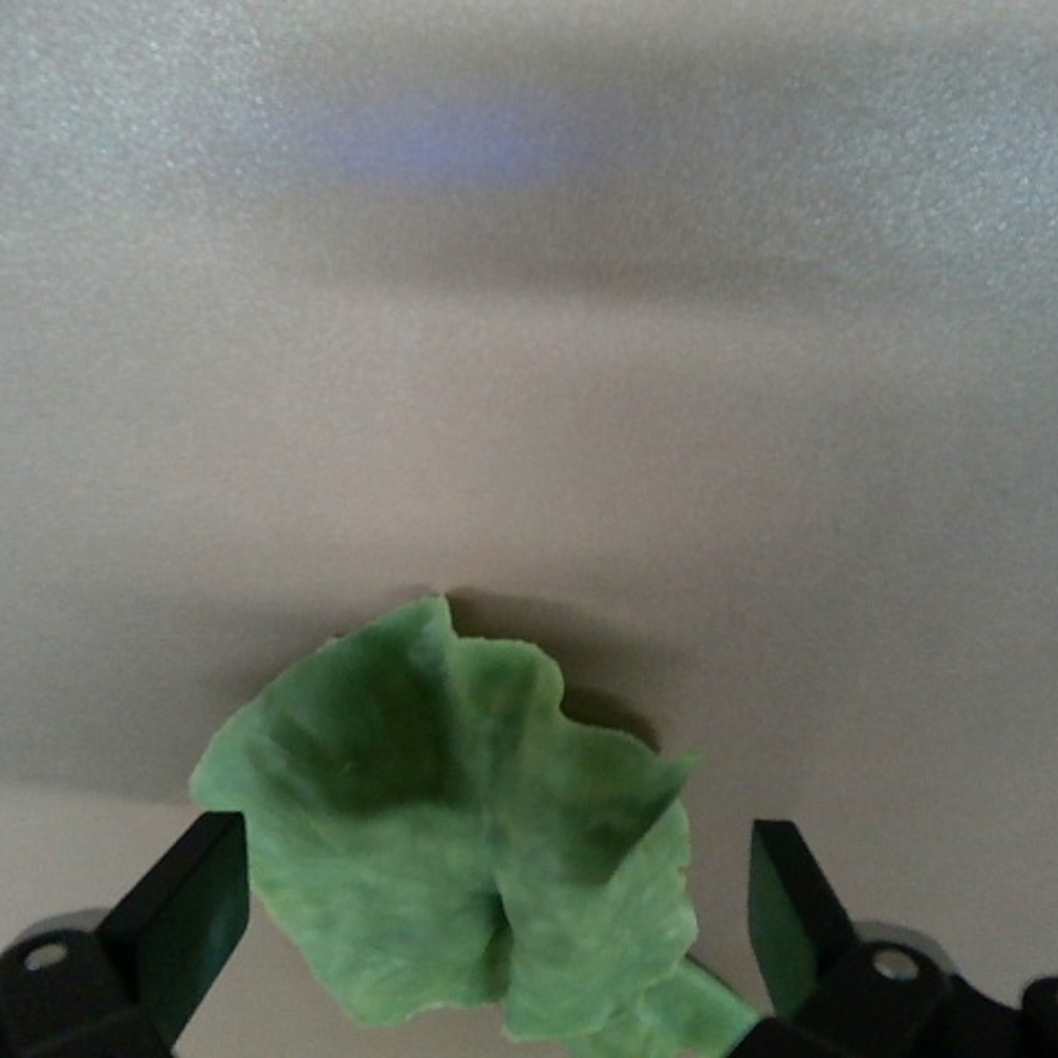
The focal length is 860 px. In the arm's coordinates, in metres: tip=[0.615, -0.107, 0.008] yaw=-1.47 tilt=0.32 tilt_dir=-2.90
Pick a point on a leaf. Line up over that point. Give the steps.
Leaf: pixel (448, 851)
Spot straight below the gripper: (499, 861)
Gap right in the image ≈ -0.010 m
Gap up in the image ≈ 0.005 m
Image right, in the arm's axes = (cos(yaw), sin(yaw)) = (cos(-1.47), sin(-1.47)) = (0.101, -0.995)
Image up, in the arm's axes = (-sin(yaw), cos(yaw)) = (0.995, 0.101)
Move = gap right × image right + gap up × image up = -0.010 × (0.101, -0.995) + 0.005 × (0.995, 0.101) = (0.004, 0.010) m
Goal = tip + move = (0.615, -0.107) + (0.004, 0.010) = (0.619, -0.097) m
Distance to move = √(0.004² + 0.010²) = 0.011 m
Lined up before the move (within 0.02 m)? 0.011 < 0.02, so yes
